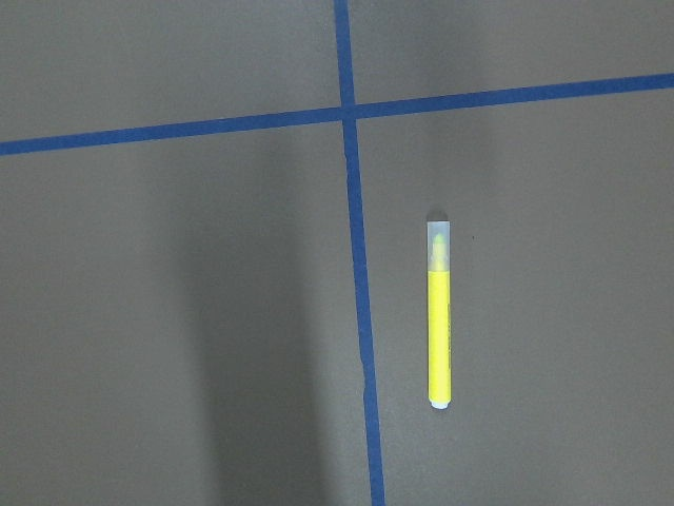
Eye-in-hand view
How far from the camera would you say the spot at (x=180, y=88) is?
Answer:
14.3 inches from the camera.
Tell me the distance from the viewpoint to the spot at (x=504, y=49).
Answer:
Roughly 13.5 inches from the viewpoint.
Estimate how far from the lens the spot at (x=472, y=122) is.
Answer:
13.7 inches from the camera.
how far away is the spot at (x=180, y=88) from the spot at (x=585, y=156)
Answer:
Best guess: 11.7 inches.
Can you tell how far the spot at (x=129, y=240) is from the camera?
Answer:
Close to 14.6 inches.
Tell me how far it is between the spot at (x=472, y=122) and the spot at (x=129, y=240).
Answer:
They're about 10.6 inches apart.
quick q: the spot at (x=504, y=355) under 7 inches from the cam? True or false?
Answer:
false
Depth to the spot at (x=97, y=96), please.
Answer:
About 14.5 inches from the camera.
